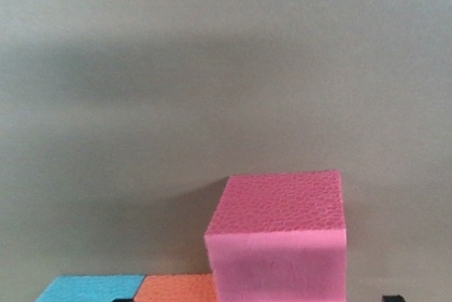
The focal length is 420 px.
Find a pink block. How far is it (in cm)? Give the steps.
Pixel: (274, 239)
Edge pixels: (208, 257), (345, 253)
Size in the image = √((345 - 208)² + (257 - 253)²) = 137 px
Actual size ≈ 5.8 cm
Depth = focal length × actual size / size in the image = 420 × 5.8 / 137 = 17.8 cm
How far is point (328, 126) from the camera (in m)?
0.21
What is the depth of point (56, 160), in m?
0.23
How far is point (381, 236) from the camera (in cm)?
23.8
